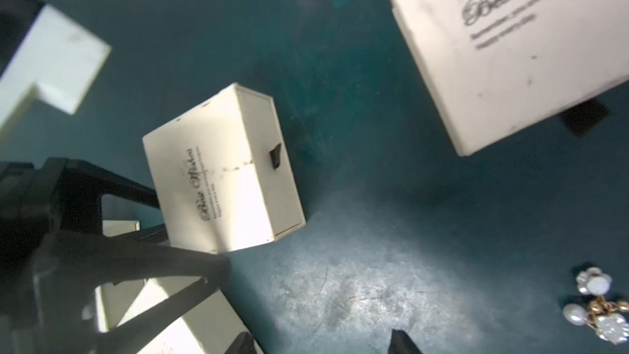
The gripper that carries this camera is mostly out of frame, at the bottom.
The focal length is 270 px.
Along the gripper's pointing direction, the earrings seen at [612, 314] lie ahead of the fingertips by 2.0 centimetres.
Relative to my fingers, the earrings seen at [612, 314] are on my right.
